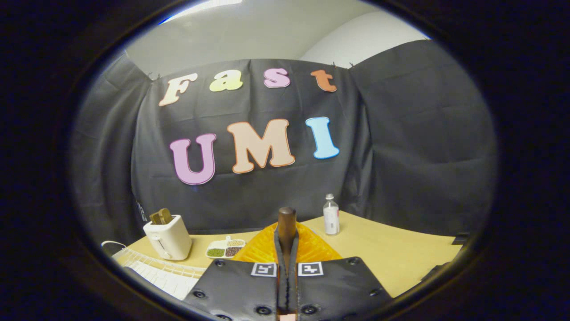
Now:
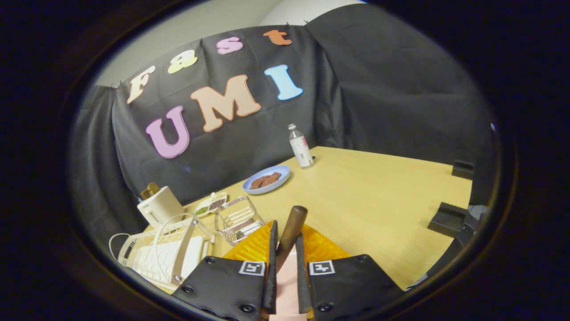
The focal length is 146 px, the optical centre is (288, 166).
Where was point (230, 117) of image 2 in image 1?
[262, 165]
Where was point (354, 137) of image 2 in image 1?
[374, 204]
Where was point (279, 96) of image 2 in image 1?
[316, 153]
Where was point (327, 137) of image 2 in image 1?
[350, 202]
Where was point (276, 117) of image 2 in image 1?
[307, 175]
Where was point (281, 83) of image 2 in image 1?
[320, 139]
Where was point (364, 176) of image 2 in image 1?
[386, 253]
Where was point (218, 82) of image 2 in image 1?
[258, 120]
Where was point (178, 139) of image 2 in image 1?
[202, 169]
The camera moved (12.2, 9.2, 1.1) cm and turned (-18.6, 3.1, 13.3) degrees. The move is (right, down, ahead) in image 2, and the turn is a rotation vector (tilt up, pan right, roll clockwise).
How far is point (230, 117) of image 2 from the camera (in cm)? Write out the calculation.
Match in image 1: (262, 165)
Lens distortion: too large to triangulate
Depth ≈ 77.4 cm
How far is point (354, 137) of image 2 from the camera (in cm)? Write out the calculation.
Match in image 1: (374, 204)
Lens distortion: too large to triangulate
Depth ≈ 101.7 cm
